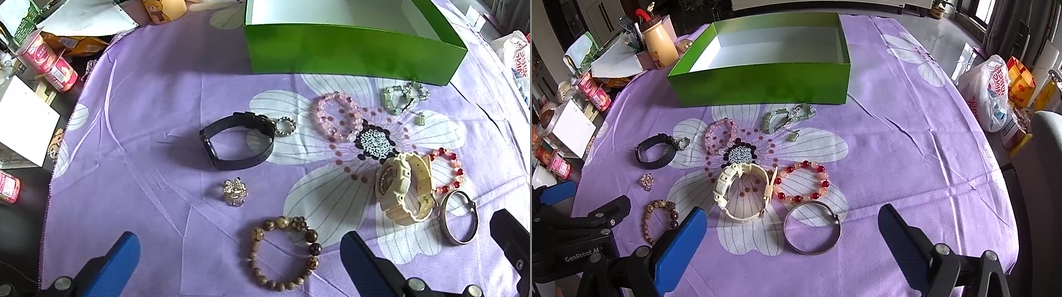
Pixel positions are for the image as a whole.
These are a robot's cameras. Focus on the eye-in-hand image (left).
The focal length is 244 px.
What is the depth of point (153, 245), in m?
0.215
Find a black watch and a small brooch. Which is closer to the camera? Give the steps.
Black watch: pixel (239, 144), depth ≈ 24.6 cm
Small brooch: pixel (235, 192), depth ≈ 21.5 cm
Compare the depths: 21.5 < 24.6
Closer to the camera: small brooch
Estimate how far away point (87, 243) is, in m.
0.225
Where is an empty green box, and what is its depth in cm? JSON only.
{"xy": [350, 47], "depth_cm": 22.2}
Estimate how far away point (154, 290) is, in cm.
19.7
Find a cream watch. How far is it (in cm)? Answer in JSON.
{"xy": [405, 190], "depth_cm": 16.3}
